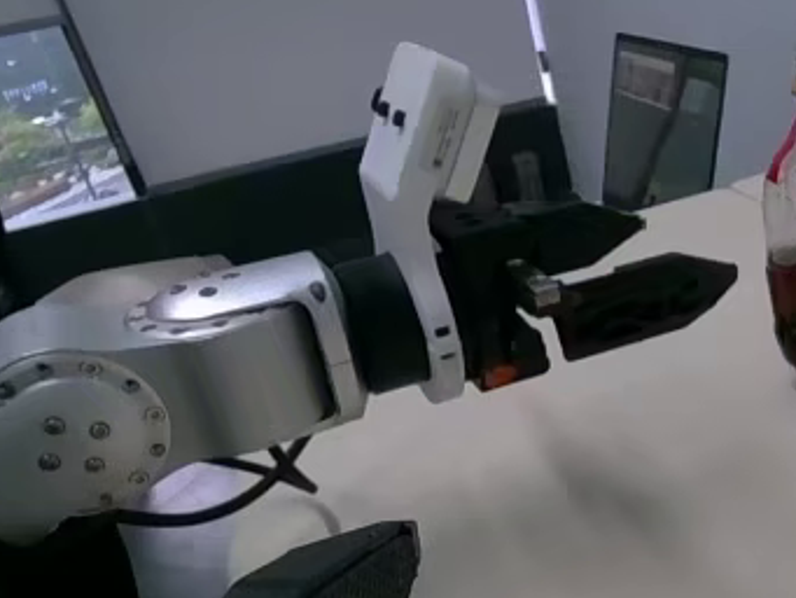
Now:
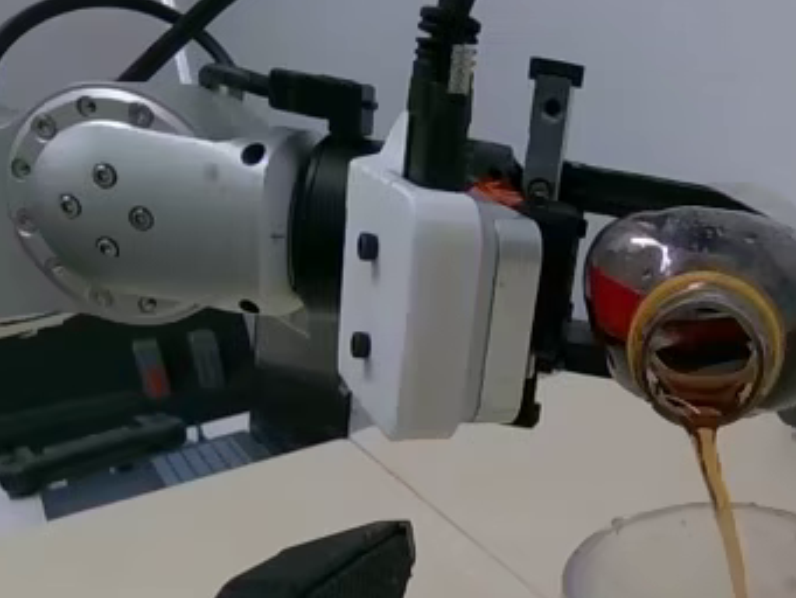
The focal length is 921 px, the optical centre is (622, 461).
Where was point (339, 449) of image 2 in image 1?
[717, 196]
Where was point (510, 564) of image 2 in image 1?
out of view
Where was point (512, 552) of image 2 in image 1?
out of view
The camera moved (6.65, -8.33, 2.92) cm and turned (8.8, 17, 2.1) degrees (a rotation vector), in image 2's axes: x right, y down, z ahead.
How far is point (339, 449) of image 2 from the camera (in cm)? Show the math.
Same point in image 1: (717, 196)
Lens distortion: small
Without the rotation = (717, 196) rotated by (-8.8, -17, -2.1) degrees = (435, 344)
Disparity in y = 344 - 449 = -105 px
Pixels from centre = 344 - 461 = -117 px
Depth = (focal length · move down - pixels from centre · move ahead) / disparity = (921 · (-8.33) - (-117) · 2.92) / (-105) = (-7671.93 - (-341.64)) / (-105) = -7330.29 / (-105) = 69.8 cm
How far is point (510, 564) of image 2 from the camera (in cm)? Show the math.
Same point in image 1: out of view, so can't triangulate
Estimated depth ≈ 52.7 cm
